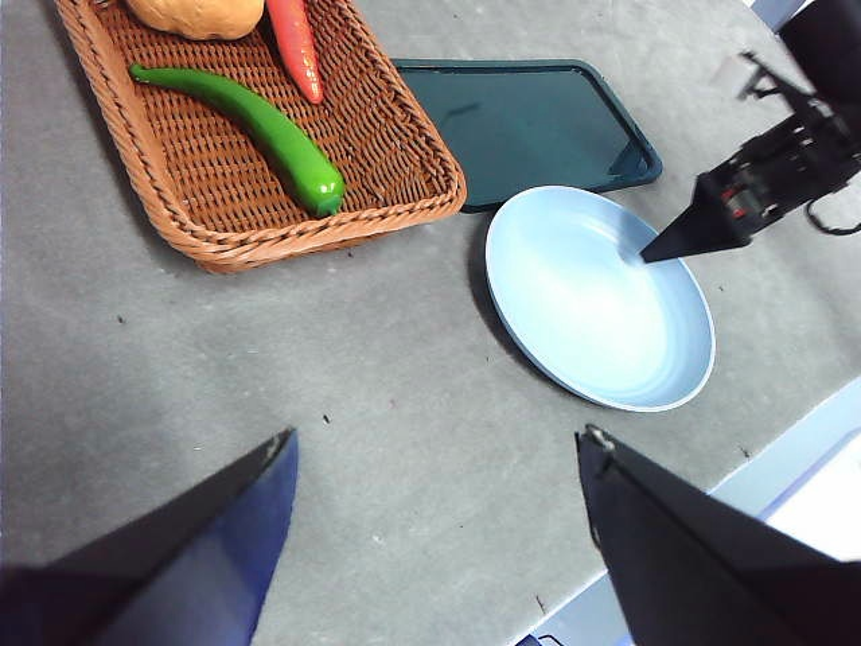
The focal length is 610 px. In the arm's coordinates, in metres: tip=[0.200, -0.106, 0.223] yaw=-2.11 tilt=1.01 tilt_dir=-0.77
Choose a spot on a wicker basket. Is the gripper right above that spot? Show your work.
Wicker basket: pixel (405, 176)
Going straight down, the gripper lands at: (289, 635)
Error right in the image: about 0.035 m
Error up in the image: about 0.277 m
Image right, in the arm's axes = (cos(yaw), sin(yaw)) = (cos(-2.11), sin(-2.11)) = (-0.513, -0.858)
Image up, in the arm's axes = (-sin(yaw), cos(yaw)) = (0.858, -0.513)
Move = error right * image right + error up * image up = 0.035 * (-0.513, -0.858) + 0.277 * (0.858, -0.513) = (0.220, -0.172) m
New position = tip + move = (0.200, -0.106) + (0.220, -0.172) = (0.420, -0.278) m
Length of the move = sqrt(0.220^2 + (-0.172)^2) = 0.279 m
Lined up (within 0.02 m)? 0.279 >= 0.02, so no
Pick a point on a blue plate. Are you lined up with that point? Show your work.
Blue plate: pixel (592, 338)
Going straight down, the gripper lands at: (289, 635)
Error right in the image: about 0.199 m
Error up in the image: about 0.209 m
Image right, in the arm's axes = (cos(yaw), sin(yaw)) = (cos(-2.11), sin(-2.11)) = (-0.513, -0.858)
Image up, in the arm's axes = (-sin(yaw), cos(yaw)) = (0.858, -0.513)
Move = error right * image right + error up * image up = 0.199 * (-0.513, -0.858) + 0.209 * (0.858, -0.513) = (0.077, -0.278) m
New position = tip + move = (0.200, -0.106) + (0.077, -0.278) = (0.277, -0.384) m
Length of the move = sqrt(0.077^2 + (-0.278)^2) = 0.288 m
Lined up (within 0.02 m)? 0.288 >= 0.02, so no
